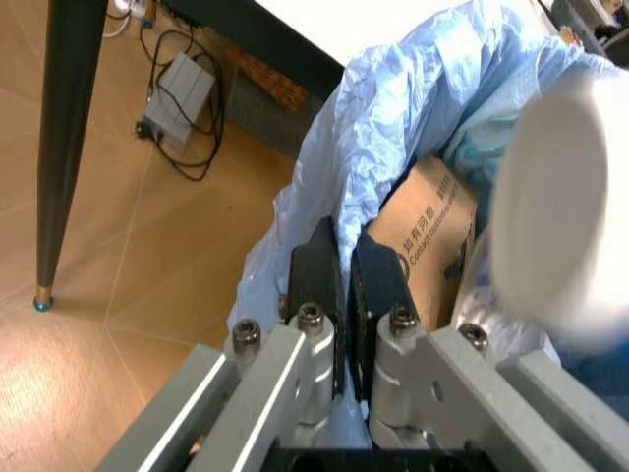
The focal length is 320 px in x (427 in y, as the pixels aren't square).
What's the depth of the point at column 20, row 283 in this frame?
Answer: Estimated at 69.5cm.
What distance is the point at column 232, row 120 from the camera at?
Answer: Around 112.8cm.
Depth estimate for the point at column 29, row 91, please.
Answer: That's 82.3cm.
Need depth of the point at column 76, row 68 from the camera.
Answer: It's roughly 34.9cm from the lens.
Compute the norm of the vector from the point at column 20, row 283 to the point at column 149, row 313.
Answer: That's roughly 26.6cm.
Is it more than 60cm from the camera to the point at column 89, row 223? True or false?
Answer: True
